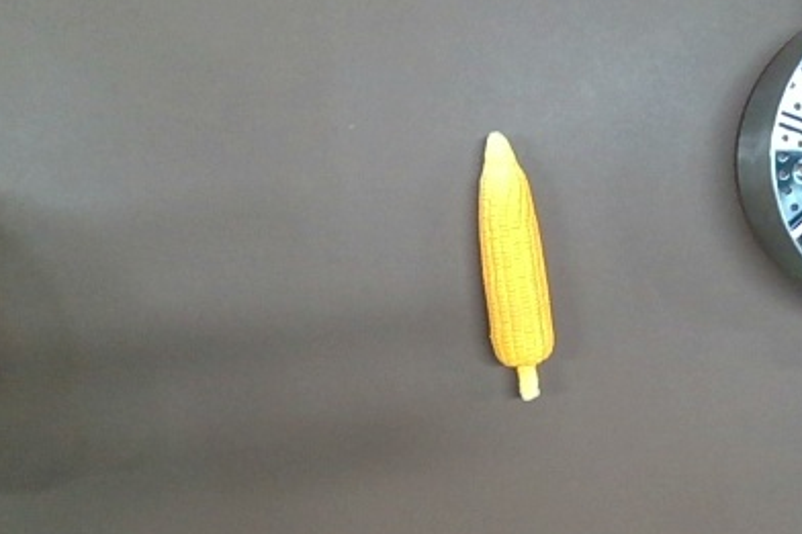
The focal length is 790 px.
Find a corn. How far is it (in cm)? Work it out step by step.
Position in the image: (516, 291)
Endpoints: (495, 133), (531, 399)
Span in the image = sqrt((531 - 495)^2 + (399 - 133)^2) = 268 px
True span: about 20.8 cm
Depth = focal length * true span / span in the image = 790 * 20.8 / 268 = 61.3 cm
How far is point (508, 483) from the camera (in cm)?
67.5
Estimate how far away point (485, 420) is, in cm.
66.5
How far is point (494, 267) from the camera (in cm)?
60.4
